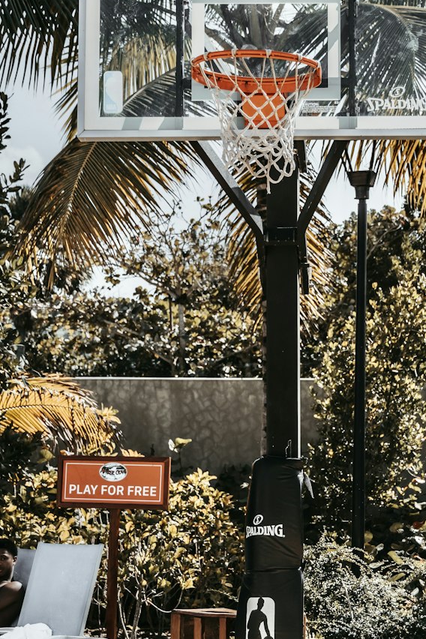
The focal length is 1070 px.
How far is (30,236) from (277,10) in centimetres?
471

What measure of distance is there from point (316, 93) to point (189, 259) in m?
12.0

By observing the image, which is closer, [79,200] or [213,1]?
[213,1]

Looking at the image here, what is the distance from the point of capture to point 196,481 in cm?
1002

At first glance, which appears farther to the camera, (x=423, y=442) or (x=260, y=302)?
(x=423, y=442)

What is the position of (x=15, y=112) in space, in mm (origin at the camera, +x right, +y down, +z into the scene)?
(-1674, -1760, 9179)

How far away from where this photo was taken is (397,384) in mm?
12371

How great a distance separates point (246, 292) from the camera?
1161 cm

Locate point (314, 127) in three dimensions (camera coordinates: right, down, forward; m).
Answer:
(0.65, -1.23, 6.82)

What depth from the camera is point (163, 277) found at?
18616 mm

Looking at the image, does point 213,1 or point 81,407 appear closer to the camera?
point 213,1

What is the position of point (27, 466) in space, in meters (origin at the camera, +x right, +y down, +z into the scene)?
(-1.54, 1.22, 8.90)

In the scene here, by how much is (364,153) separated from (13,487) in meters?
4.70

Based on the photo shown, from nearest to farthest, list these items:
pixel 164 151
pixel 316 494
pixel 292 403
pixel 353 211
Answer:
pixel 292 403 < pixel 164 151 < pixel 316 494 < pixel 353 211

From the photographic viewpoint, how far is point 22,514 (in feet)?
31.2

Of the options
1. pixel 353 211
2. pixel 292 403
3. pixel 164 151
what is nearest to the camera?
pixel 292 403

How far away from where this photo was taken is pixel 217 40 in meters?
7.07

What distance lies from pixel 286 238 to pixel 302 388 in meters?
8.00

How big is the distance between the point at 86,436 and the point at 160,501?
8.65ft

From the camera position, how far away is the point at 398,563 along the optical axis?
8.65 m

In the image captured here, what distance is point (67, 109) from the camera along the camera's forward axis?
35.4ft

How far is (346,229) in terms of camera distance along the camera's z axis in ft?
72.5

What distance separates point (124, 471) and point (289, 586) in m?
3.09
